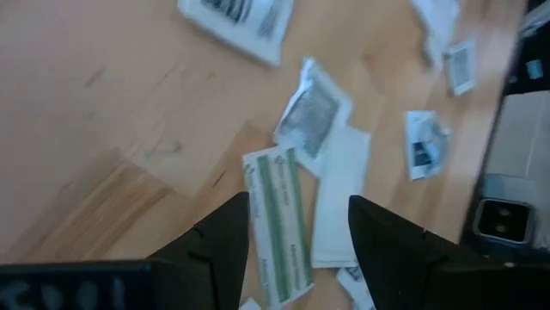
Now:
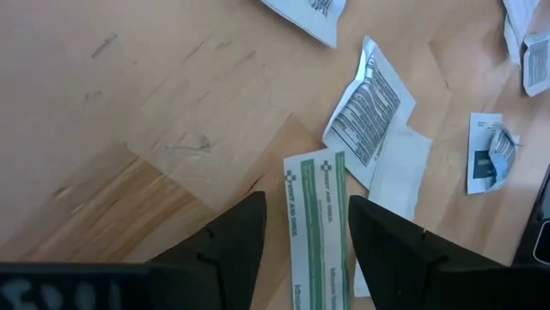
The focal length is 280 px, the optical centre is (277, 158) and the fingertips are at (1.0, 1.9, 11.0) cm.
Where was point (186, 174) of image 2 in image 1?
[164, 171]
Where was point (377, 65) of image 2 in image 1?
[317, 77]
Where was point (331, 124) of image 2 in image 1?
[280, 126]
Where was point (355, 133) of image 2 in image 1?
[302, 132]
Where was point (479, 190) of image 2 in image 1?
[420, 176]
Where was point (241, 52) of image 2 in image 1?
[202, 74]
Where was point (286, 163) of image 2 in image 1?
[245, 158]
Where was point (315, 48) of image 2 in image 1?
[263, 67]
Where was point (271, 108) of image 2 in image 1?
[229, 116]
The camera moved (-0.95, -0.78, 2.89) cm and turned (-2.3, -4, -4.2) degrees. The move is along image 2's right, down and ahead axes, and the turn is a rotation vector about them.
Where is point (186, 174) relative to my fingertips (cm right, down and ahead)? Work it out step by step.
In image 1: (164, 171)
Lens distortion: small
With the camera's turn undone = (164, 171) rotated by (2.3, 4, 4.2) degrees = (186, 152)
Disparity in y = 152 − 174 = -22 px
Pixels from centre = 152 − 158 = -6 px
Depth = (focal length × move down − pixels from centre × move ahead) / disparity = (280 × (-0.78) − (-6) × 2.89) / (-22) = (-218.4 − (-17.34)) / (-22) = -201.06 / (-22) = 9.1 cm
Right of the camera = (x − centre x) × depth / focal length = (186 − 277) × 9.1 / 280 = -3.0 cm
Down from the camera = (y − centre y) × depth / focal length = (174 − 158) × 9.1 / 280 = 0.5 cm
From the fingertips = (right, down, depth) − fingertips = (-3.0, 0.5, 9.1) − (1.0, 1.9, 11.0) = (-4.0, -1.4, -1.9) cm
Between the fingers? no
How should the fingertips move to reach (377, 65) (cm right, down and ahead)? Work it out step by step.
In image 1: (317, 77)
Lens distortion: small
With the camera's turn undone = (317, 77) rotated by (2.3, 4, 4.2) degrees = (344, 67)
Disparity in x = 344 − 377 = -33 px
Pixels from centre = 344 − 277 = 67 px
Depth = (focal length × move right − pixels from centre × move ahead) / disparity = (280 × (-0.95) − 67 × 2.89) / (-33) = (-266 − 193.63) / (-33) = -459.63 / (-33) = 13.9 cm
Right of the camera = (x − centre x) × depth / focal length = (377 − 277) × 13.9 / 280 = 5.0 cm
Down from the camera = (y − centre y) × depth / focal length = (65 − 158) × 13.9 / 280 = -4.6 cm
From the fingertips = (right, down, depth) − fingertips = (5.0, -4.6, 13.9) − (1.0, 1.9, 11.0) = (4.0, -6.5, 2.9) cm
Between the fingers? no
